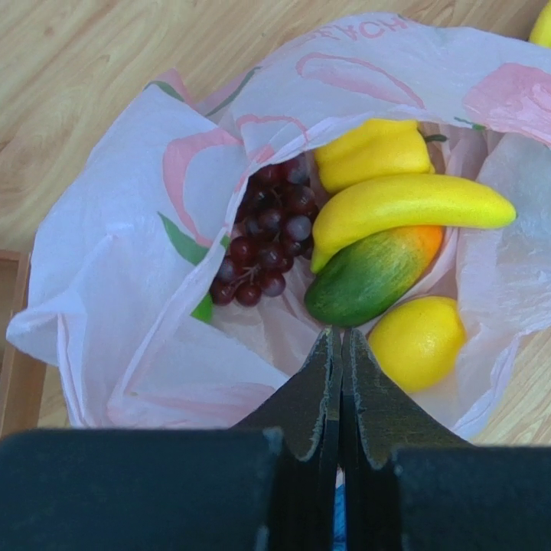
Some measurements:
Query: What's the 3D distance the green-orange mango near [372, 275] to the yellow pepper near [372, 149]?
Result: 9.2 centimetres.
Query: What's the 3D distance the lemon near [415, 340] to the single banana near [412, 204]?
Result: 9.7 centimetres.
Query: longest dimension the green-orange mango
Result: 11.0 centimetres.
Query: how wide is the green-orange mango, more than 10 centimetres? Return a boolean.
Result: False
